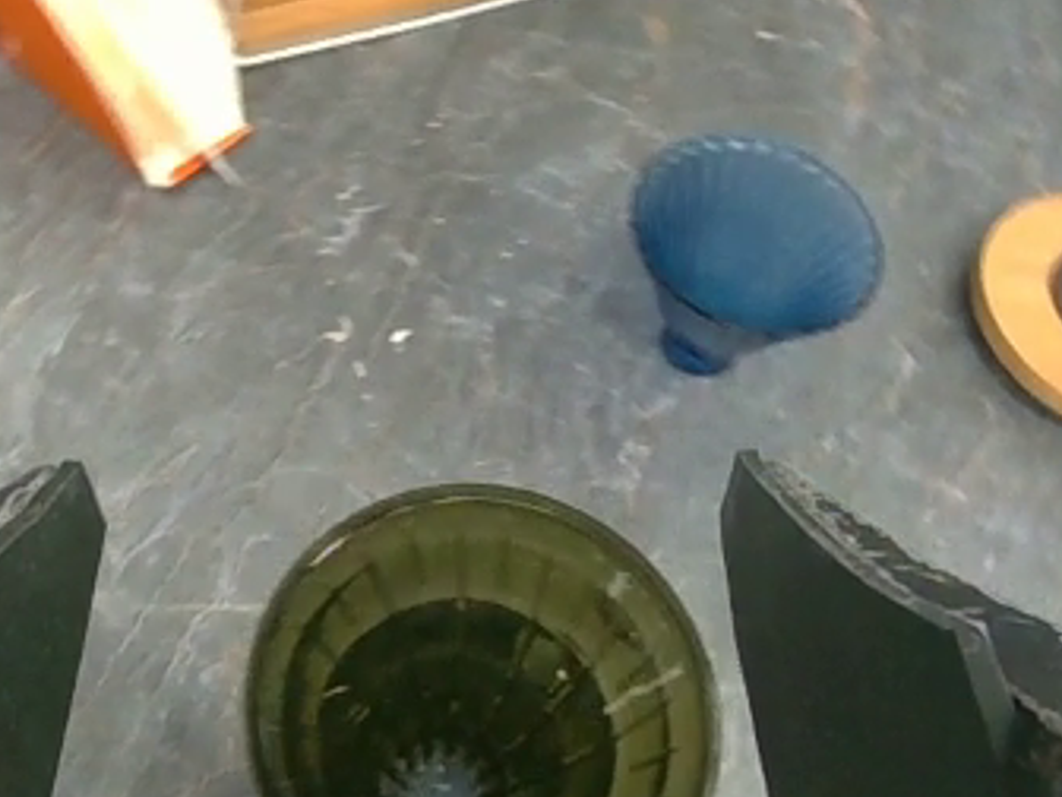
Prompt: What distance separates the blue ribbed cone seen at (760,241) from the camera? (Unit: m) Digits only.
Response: 0.535

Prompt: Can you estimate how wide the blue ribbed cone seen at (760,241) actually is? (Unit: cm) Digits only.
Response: 8.6

